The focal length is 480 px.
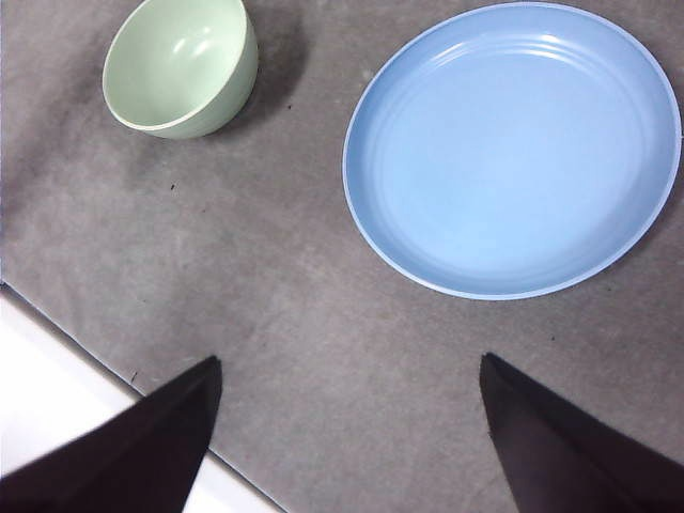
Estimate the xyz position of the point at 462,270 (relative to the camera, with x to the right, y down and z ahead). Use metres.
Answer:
(0.071, 0.010, 0.306)

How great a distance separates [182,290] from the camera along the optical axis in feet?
1.261

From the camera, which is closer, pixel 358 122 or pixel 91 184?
pixel 358 122

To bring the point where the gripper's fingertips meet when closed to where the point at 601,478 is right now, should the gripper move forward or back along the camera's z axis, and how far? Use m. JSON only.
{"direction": "back", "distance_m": 0.050}

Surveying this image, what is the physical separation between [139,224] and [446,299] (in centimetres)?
27.2

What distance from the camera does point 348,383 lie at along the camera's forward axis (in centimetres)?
32.0

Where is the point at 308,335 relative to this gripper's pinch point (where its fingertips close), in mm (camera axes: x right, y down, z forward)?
(-31, 27, 215)

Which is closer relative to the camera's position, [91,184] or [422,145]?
[422,145]

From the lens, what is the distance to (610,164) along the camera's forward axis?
298 millimetres

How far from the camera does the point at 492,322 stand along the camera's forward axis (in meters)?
0.299

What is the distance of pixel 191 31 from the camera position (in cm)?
43.4

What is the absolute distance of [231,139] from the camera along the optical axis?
409 mm

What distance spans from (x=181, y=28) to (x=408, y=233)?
0.289m

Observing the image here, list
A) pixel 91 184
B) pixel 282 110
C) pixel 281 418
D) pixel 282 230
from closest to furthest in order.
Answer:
pixel 281 418
pixel 282 230
pixel 282 110
pixel 91 184

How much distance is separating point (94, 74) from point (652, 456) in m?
0.561

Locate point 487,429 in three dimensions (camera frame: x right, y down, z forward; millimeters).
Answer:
(81, 102, 284)

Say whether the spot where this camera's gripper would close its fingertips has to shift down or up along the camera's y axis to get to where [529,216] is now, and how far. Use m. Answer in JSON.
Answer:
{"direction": "up", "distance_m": 0.054}

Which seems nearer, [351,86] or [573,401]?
[573,401]

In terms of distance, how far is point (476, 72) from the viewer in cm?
34.6

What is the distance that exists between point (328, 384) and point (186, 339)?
12.3 centimetres

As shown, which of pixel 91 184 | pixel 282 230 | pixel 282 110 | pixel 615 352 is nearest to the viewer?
pixel 615 352

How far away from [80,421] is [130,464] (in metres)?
0.365

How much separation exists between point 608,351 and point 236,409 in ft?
0.796

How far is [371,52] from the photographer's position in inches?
15.02

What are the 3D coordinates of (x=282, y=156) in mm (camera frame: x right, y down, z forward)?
(-54, -79, 385)

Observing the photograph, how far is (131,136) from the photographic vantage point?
17.76 inches

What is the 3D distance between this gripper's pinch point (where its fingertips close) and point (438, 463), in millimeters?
198
